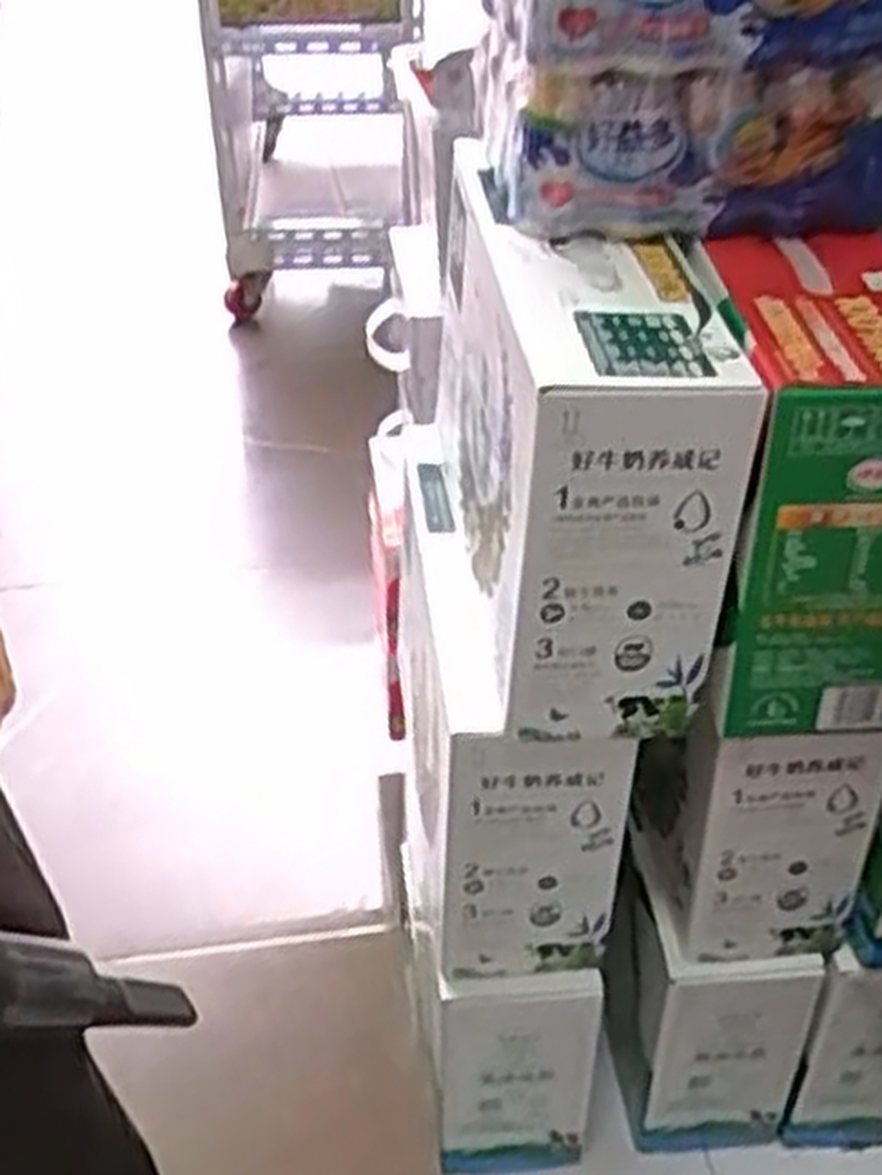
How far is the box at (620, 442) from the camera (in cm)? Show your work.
Edge pixels: (467, 143), (668, 729)
True size ≈ 35.7 cm
Apparent size = √((668 − 467)² + (729 − 143)²) = 620 px
Focal length ≈ 1300 px
Depth = focal length × true size / apparent size = 1300 × 35.7 / 620 = 74.9 cm
